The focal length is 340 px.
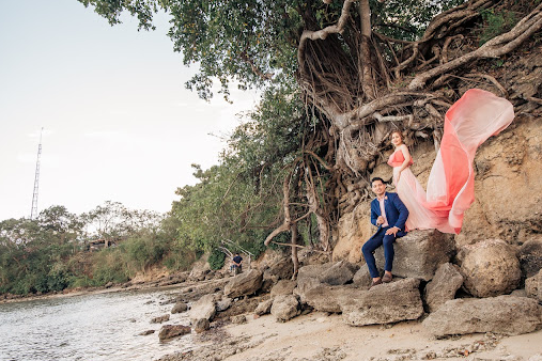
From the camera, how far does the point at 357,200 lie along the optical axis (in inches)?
352

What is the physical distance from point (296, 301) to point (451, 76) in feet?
18.1

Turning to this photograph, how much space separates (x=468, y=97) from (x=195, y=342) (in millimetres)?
6875

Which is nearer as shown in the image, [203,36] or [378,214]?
[378,214]

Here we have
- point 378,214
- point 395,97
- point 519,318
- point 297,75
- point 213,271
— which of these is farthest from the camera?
point 213,271

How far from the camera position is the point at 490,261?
4126 mm

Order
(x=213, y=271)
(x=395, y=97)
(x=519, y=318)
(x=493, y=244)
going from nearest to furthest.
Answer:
1. (x=519, y=318)
2. (x=493, y=244)
3. (x=395, y=97)
4. (x=213, y=271)

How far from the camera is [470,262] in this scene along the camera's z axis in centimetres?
429

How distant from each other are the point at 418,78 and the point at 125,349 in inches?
344

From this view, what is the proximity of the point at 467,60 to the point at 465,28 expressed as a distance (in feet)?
5.07

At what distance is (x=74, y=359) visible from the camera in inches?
323

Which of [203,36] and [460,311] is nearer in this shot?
[460,311]

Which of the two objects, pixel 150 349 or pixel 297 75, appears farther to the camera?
pixel 297 75

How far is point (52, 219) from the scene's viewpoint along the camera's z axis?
4724 centimetres

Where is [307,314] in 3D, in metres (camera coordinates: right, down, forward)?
(0.74, 2.69, 6.77)

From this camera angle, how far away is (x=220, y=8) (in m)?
7.46

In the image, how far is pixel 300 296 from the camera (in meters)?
7.14

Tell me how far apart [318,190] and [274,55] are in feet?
13.2

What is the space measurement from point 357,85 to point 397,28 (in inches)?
105

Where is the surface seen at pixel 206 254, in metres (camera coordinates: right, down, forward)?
(-5.76, 6.79, 31.68)

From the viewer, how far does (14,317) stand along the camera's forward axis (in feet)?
66.1

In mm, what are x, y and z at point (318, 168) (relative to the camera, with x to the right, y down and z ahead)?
(1482, -383, 10454)

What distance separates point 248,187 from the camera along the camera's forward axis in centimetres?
1077
